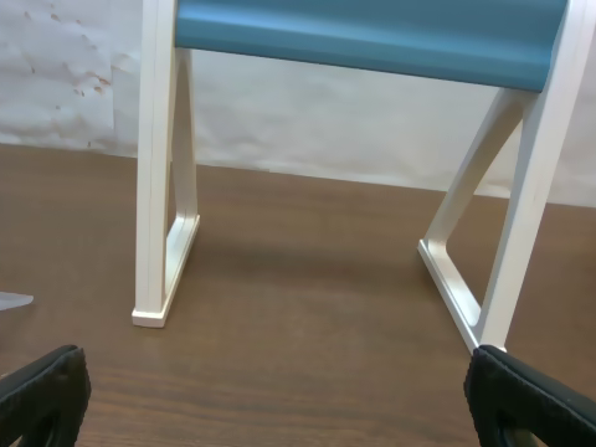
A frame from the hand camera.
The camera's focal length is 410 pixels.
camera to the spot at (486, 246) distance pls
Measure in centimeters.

I'd say 52 cm.

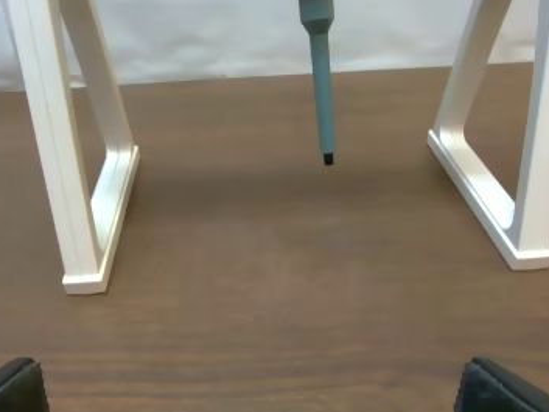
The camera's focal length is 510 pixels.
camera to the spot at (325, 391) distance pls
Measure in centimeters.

I'd say 26 cm.

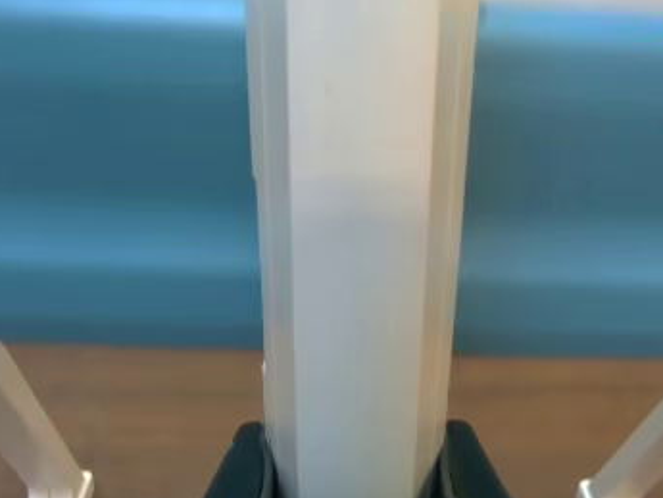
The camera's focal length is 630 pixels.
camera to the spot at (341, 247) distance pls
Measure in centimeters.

I'd say 7 cm.

